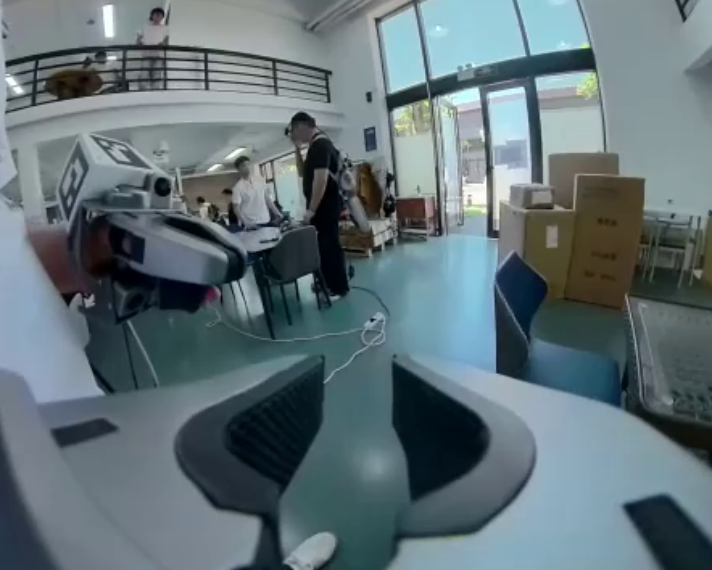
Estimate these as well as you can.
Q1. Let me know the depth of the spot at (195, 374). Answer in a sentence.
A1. Relative to the camera, the spot at (195, 374) sits at a depth of 160 centimeters.

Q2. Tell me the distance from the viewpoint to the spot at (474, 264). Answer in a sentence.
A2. The camera is separated from the spot at (474, 264) by 295 centimeters.

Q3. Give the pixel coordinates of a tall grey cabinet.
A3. No tall grey cabinet in view, so I can't say.

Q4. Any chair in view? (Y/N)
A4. Y.

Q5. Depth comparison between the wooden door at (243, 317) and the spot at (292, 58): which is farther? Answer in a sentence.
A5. I can't find the wooden door in this picture.

